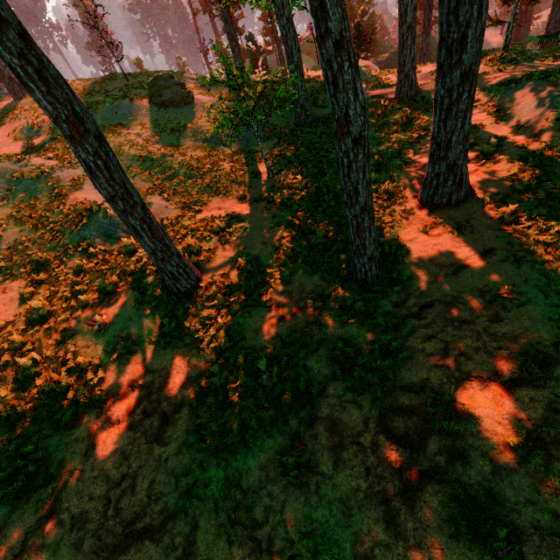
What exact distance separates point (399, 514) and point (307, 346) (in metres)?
3.24

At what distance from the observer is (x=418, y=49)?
3434cm

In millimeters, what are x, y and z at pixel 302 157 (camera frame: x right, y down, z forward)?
(1208, -6658, 15164)

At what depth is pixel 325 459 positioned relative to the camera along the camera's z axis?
473cm

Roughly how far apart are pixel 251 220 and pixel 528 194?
899cm

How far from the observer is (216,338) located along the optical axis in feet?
24.6

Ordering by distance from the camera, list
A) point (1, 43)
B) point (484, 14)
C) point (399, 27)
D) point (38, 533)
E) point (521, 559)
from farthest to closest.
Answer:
point (399, 27), point (484, 14), point (38, 533), point (1, 43), point (521, 559)

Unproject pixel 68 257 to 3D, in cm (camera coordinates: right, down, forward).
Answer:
(-841, -89, 1115)

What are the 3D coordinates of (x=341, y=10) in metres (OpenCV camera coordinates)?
(0.84, -3.69, 3.83)

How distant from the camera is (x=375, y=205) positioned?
971 centimetres

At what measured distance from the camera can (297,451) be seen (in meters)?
4.95

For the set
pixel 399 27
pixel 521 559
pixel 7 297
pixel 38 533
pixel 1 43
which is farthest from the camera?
pixel 399 27

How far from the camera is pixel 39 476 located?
5.77 m

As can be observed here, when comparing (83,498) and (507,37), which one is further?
(507,37)

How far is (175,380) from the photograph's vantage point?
686 centimetres

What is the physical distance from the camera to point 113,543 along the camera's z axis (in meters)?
4.69

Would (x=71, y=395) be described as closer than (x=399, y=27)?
Yes

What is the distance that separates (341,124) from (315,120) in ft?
55.0

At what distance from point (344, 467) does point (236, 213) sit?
1036 centimetres

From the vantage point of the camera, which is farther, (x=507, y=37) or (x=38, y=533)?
(x=507, y=37)

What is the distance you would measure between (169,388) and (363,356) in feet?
15.1

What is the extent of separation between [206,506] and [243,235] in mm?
8241

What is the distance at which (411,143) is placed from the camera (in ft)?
41.1
